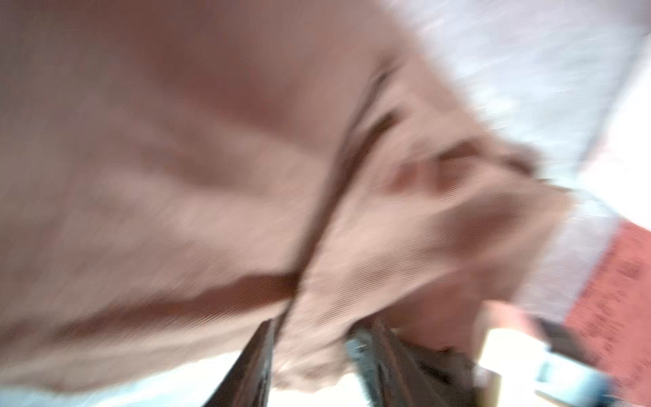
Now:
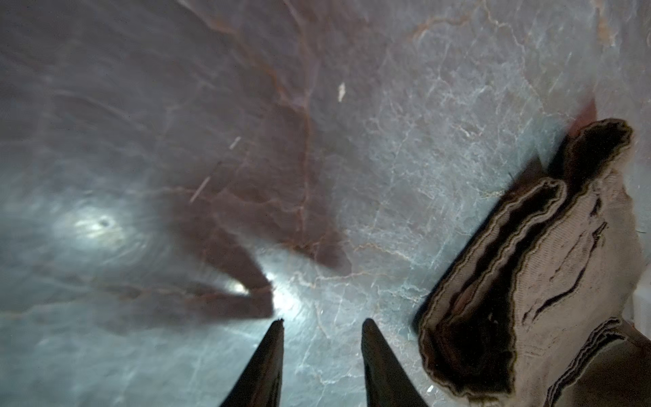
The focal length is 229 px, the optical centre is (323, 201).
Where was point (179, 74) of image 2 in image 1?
out of view
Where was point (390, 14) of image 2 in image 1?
out of view
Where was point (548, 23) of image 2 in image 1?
out of view
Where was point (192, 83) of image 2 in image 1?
out of view
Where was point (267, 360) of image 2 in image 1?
on the gripper
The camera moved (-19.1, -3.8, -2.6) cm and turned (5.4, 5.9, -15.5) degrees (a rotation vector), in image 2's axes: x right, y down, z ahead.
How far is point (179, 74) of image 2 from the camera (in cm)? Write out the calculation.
Same point in image 1: out of view, so can't triangulate
Estimated depth ≈ 6.3 cm
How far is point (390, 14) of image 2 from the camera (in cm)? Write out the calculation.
Same point in image 1: out of view, so can't triangulate
Estimated depth ≈ 8.1 cm
